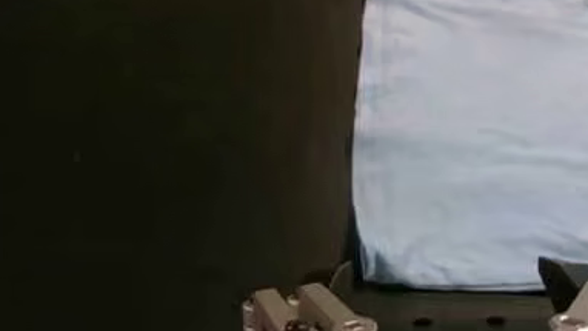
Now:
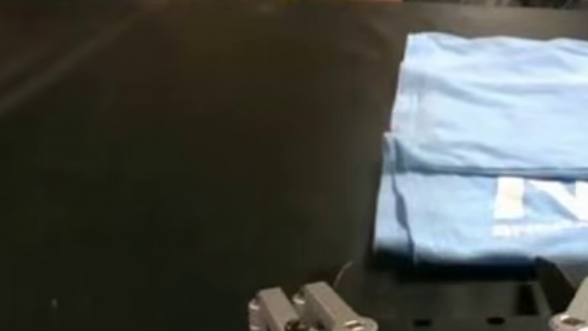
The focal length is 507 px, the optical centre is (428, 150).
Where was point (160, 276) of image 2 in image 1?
[156, 144]
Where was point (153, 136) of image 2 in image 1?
[139, 29]
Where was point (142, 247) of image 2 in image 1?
[139, 120]
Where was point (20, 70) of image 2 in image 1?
out of view
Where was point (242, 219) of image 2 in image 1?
[220, 108]
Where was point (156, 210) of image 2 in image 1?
[148, 93]
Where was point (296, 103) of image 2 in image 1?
[266, 16]
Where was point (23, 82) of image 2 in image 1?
out of view
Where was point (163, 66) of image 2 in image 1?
out of view
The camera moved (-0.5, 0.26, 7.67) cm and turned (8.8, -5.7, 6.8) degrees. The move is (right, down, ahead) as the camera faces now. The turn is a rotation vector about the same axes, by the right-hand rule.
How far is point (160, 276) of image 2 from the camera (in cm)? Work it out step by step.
Match in image 1: (156, 144)
Lens distortion: small
Corrected for the turn = (156, 144) rotated by (-8.8, 5.7, -6.8) degrees = (220, 249)
Parallax in x = 220 − 160 = 60 px
Pixels from centre = 220 − 428 = -208 px
Depth = (focal length × move right − pixels from centre × move ahead) / parallax = (507 × (-0.5) − (-208) × 7.67) / 60 = (-253.5 − (-1595.36)) / 60 = 1341.86 / 60 = 22.4 cm
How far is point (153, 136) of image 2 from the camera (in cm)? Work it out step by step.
Match in image 1: (139, 29)
Lens distortion: small
Corrected for the turn = (139, 29) rotated by (-8.8, 5.7, -6.8) degrees = (200, 142)
Parallax in x = 200 − 153 = 47 px
Pixels from centre = 200 − 428 = -228 px
Depth = (focal length × move right − pixels from centre × move ahead) / parallax = (507 × (-0.5) − (-228) × 7.67) / 47 = (-253.5 − (-1748.76)) / 47 = 1495.26 / 47 = 31.8 cm
